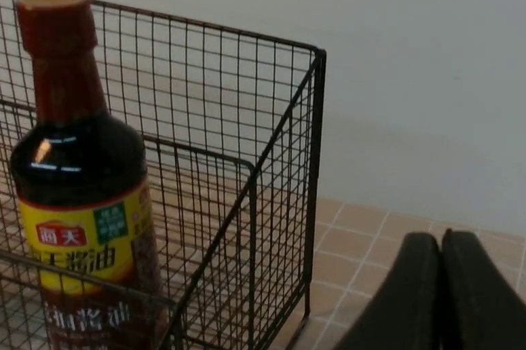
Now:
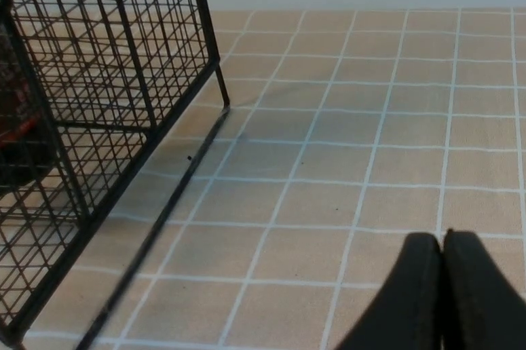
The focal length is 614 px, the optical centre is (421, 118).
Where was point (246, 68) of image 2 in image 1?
[327, 271]
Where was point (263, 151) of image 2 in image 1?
out of view
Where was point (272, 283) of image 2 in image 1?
out of view
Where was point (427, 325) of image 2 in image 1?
on the gripper
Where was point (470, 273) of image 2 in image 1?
on the gripper
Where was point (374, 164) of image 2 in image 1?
out of view
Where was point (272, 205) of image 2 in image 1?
out of view
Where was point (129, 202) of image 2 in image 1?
out of view
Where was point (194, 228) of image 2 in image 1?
out of view
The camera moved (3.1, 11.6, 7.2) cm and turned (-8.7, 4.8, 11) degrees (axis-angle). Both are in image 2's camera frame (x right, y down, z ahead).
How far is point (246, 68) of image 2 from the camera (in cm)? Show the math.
In image 1: (327, 271)
Lens distortion: small
Corrected for the turn = (327, 271) rotated by (8.7, -4.8, -11) degrees = (299, 196)
Shift in y = 196 − 68 = 128 px
Pixels from centre = 196 − 118 = 78 px
Depth = (focal length × move down − pixels from centre × move ahead) / shift = (614 × 11.6 − 78 × 7.2) / 128 = (7122.4 − 561.6) / 128 = 6560.8 / 128 = 51.3 cm
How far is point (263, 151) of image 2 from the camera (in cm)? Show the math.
In image 1: out of view, so can't triangulate
Estimated depth ≈ 42.6 cm
